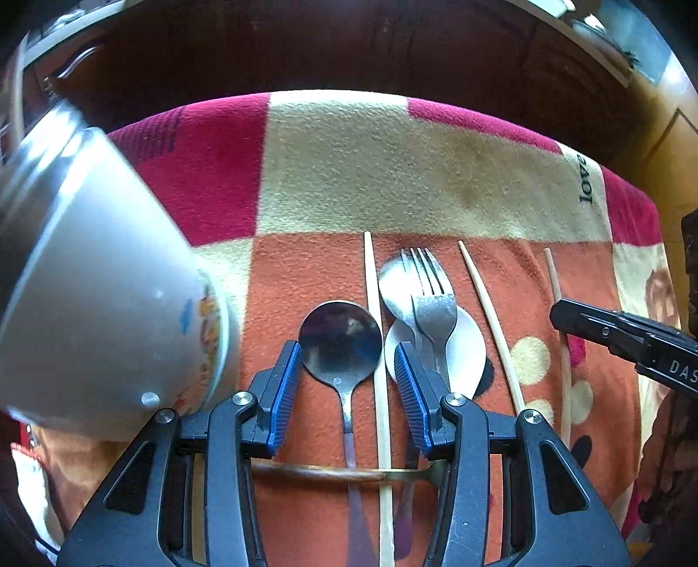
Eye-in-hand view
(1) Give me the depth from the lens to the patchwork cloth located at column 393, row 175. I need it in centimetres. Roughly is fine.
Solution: 16 cm
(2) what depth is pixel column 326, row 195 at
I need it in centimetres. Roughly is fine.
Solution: 16 cm
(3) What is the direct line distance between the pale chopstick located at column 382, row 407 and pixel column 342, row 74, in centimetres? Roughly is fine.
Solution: 85 cm
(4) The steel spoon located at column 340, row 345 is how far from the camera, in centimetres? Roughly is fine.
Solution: 13 cm
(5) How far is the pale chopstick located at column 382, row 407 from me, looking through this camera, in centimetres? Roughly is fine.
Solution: 12 cm
